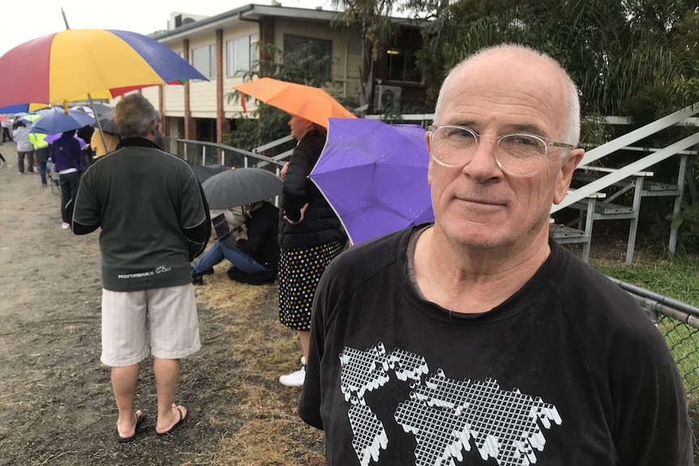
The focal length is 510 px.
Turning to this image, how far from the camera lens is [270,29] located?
1537 centimetres

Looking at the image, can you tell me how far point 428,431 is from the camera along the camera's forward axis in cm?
119

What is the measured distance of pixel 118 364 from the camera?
305 centimetres

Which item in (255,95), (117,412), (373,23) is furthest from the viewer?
(373,23)

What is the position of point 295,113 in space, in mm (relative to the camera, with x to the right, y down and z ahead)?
(-385, -858, 3666)

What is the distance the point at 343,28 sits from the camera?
51.5 ft

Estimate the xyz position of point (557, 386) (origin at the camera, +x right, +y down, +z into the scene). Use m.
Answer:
(0.45, 0.33, 1.11)

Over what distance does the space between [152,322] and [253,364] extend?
4.24 feet

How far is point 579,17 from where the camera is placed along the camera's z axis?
754 cm

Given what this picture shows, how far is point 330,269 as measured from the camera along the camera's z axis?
1.50 m

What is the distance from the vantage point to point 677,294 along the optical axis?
544 centimetres

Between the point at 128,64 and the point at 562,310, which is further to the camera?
the point at 128,64

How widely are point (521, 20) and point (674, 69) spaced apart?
241 cm

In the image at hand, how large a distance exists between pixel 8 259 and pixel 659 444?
8.39 meters

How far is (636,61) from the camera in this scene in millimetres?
7027

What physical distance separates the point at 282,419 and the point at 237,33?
53.6ft

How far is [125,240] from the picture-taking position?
9.84ft

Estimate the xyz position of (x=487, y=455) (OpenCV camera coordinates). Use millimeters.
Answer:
(303, 489, 1125)

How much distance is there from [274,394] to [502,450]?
2.90 m

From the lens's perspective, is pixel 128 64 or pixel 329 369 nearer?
pixel 329 369

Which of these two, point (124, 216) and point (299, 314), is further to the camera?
point (299, 314)

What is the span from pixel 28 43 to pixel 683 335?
5420 millimetres

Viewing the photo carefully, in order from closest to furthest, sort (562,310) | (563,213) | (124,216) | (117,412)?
(562,310) → (124,216) → (117,412) → (563,213)
